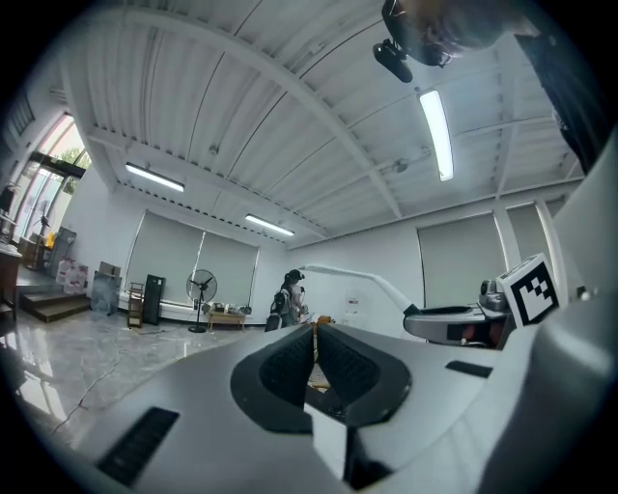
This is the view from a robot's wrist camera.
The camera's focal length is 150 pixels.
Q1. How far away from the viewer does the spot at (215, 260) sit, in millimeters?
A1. 3499 millimeters

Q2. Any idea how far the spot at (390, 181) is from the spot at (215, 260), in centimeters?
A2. 427.5 centimeters

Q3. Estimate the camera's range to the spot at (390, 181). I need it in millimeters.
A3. 1932 millimeters

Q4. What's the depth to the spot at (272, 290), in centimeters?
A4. 442.0 centimeters

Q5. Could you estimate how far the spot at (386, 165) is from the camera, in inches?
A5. 62.7 inches

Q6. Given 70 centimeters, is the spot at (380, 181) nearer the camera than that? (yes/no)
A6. no

